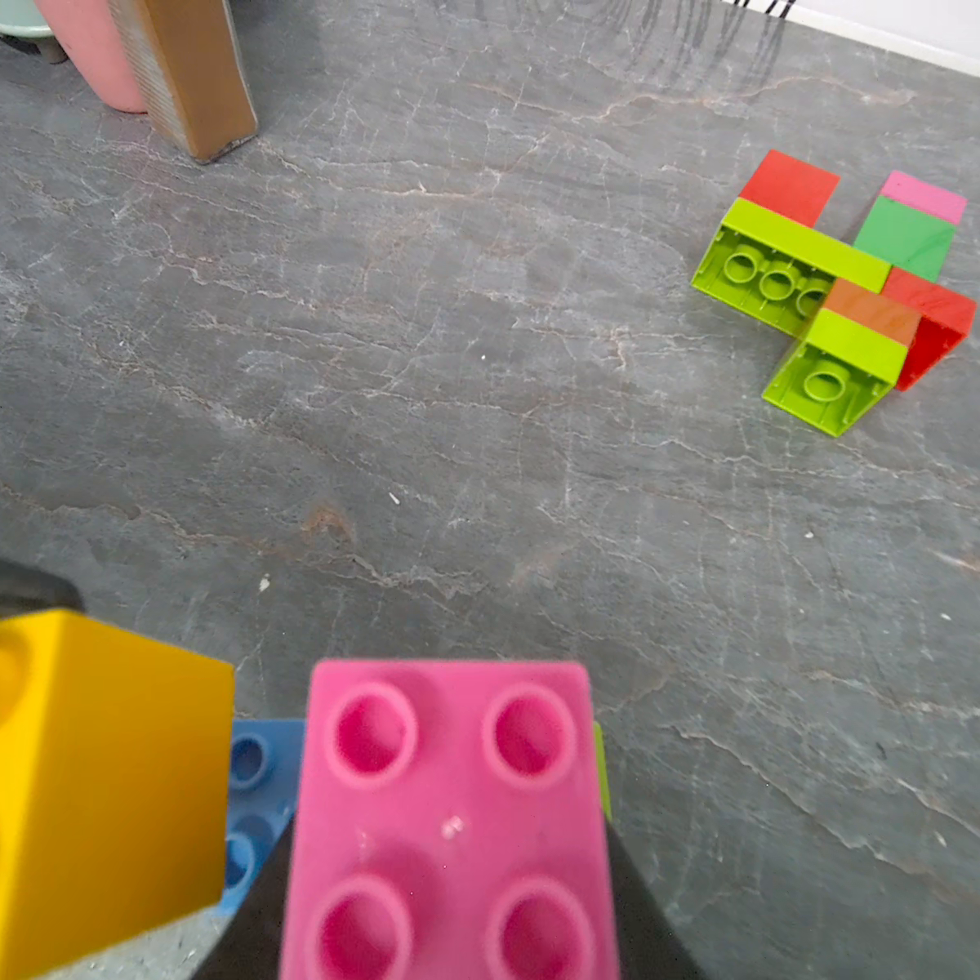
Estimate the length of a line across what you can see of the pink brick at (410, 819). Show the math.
Real size ~ 3.1 cm
Edges: (297, 819), (605, 819)
Apparent size = 605 - 297 = 308 px
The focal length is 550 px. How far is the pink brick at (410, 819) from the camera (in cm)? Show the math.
Depth = focal length * real size / apparent size = 550 * 3.1 / 308 = 5.5 cm
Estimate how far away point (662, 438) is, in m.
0.215
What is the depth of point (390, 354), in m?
0.232
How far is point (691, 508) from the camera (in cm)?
20.2
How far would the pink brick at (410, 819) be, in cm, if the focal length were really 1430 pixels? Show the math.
Depth = focal length * real size / apparent size = 1430 * 3.1 / 308 = 14.4 cm
